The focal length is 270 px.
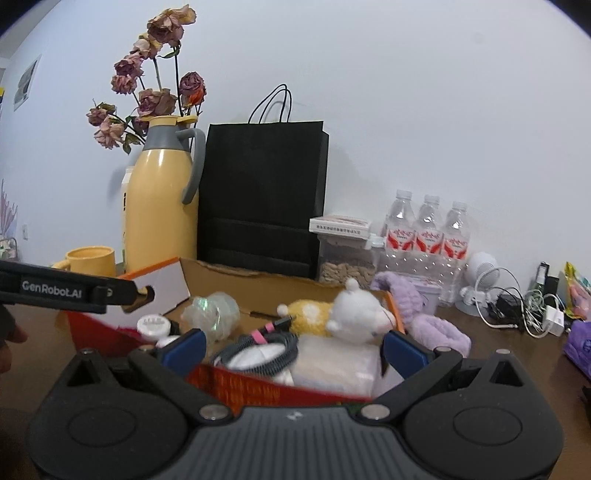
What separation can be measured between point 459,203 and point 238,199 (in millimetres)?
460

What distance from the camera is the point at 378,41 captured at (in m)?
0.466

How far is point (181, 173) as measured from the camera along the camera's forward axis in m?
0.412

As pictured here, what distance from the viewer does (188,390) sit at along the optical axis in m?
0.064

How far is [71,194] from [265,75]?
0.866 m

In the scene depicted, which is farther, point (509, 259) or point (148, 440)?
point (509, 259)

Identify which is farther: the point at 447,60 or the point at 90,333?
the point at 447,60

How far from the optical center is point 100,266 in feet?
1.191

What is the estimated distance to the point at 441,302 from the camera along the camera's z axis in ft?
1.762

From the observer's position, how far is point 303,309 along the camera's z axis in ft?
1.011

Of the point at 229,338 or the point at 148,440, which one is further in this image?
the point at 229,338

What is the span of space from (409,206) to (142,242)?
1.681 ft

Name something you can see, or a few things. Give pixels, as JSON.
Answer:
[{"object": "clear plastic packet", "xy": [335, 363]}]

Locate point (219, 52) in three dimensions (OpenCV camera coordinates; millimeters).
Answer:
(-209, -579, 555)

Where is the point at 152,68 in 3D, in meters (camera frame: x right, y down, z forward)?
(-0.447, -0.616, 0.598)

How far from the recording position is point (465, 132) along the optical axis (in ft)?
1.563

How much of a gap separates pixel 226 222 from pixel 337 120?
12.94 inches

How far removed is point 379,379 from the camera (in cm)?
22.2
